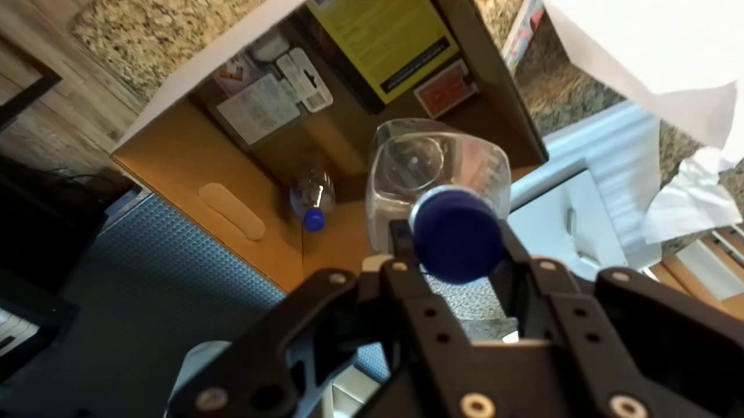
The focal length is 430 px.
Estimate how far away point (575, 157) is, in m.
0.69
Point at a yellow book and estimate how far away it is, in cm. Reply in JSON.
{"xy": [393, 46], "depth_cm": 62.6}
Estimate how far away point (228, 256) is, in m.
2.00
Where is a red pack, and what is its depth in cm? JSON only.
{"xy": [444, 87], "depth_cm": 69.5}
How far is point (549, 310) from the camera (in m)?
0.10
